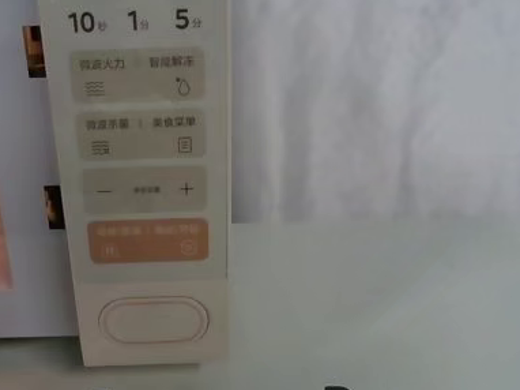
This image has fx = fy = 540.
Input: Sanity check: how long is the orange key seen at 150,242 really? Roughly is fine. Reply in plain English.
Output: Around 6 cm, longest side.
Input: Distance, the orange key seen at 150,242 to the button seen at 154,321? Roughly is fine. Reply in plain English.
Output: Just about 5 cm.
Input: How far back from the lens is the orange key seen at 150,242? Roughly is fine. Reply in plain English.
Output: Approximately 26 cm.
